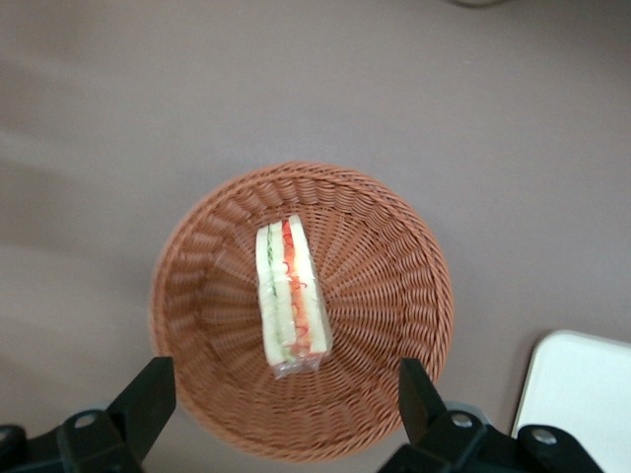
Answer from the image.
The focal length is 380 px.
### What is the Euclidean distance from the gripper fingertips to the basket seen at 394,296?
~26.7 cm

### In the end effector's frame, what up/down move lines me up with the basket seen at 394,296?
4.8 cm down

